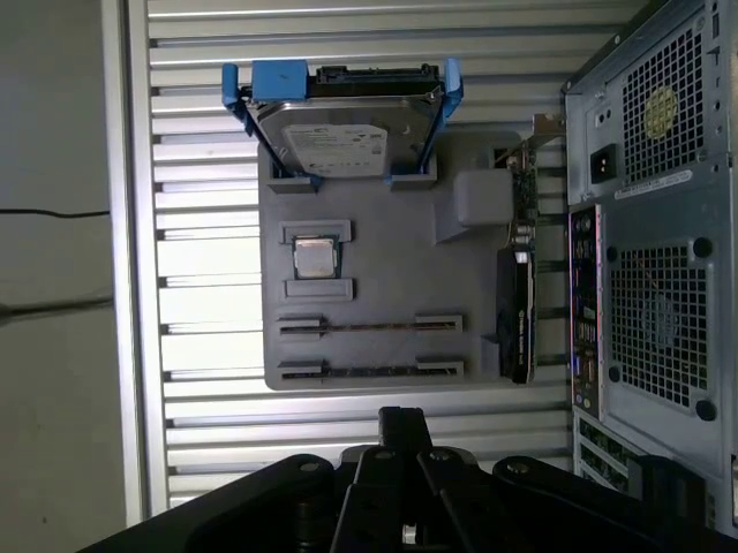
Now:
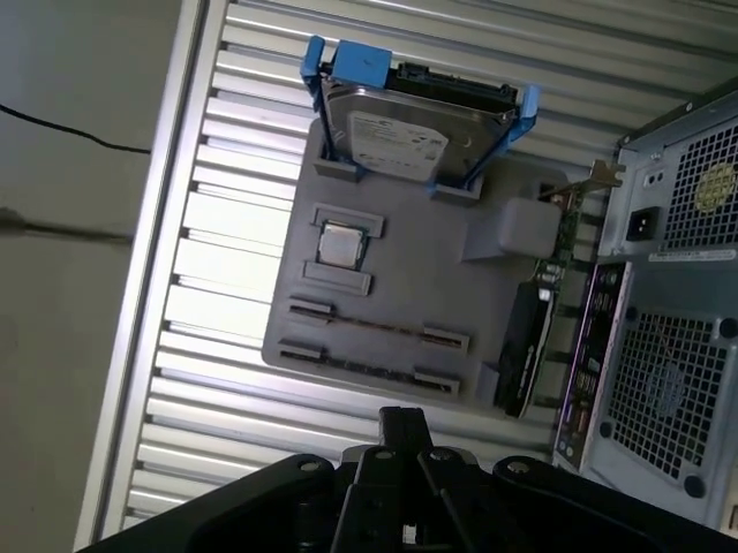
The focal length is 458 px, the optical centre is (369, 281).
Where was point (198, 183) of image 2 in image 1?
[164, 231]
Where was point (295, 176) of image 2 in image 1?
[256, 201]
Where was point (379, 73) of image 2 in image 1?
[298, 84]
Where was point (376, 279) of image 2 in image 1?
[358, 281]
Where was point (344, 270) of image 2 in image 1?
[324, 280]
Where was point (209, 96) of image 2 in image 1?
[152, 144]
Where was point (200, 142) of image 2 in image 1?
[155, 191]
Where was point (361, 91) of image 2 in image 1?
[287, 105]
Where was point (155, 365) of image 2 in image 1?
[165, 418]
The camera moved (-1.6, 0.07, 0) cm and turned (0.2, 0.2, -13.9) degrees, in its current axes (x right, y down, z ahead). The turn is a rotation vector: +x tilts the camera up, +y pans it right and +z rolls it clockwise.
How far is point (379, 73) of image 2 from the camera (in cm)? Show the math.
Match in image 1: (298, 84)
Lens distortion: small
Without the rotation = (298, 84) rotated by (-0.2, -0.2, 13.9) degrees = (346, 74)
Shift in x = 346 − 379 = -33 px
Pixels from centre = 346 − 369 = -23 px
Depth = (focal length × move right − pixels from centre × move ahead) ÷ shift = (458 × (-1.6) − (-23) × 0) ÷ (-33) = (-732.8 − 0) ÷ (-33) = -732.8 ÷ (-33) = 22.2 cm
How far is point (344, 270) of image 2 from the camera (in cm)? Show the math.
Match in image 1: (324, 280)
Lens distortion: small
Without the rotation = (324, 280) rotated by (-0.2, -0.2, 13.9) degrees = (324, 271)
Shift in x = 324 − 344 = -20 px
Pixels from centre = 324 − 369 = -45 px
Depth = (focal length × move right − pixels from centre × move ahead) ÷ shift = (458 × (-1.6) − (-45) × 0) ÷ (-20) = (-732.8 − 0) ÷ (-20) = -732.8 ÷ (-20) = 36.6 cm
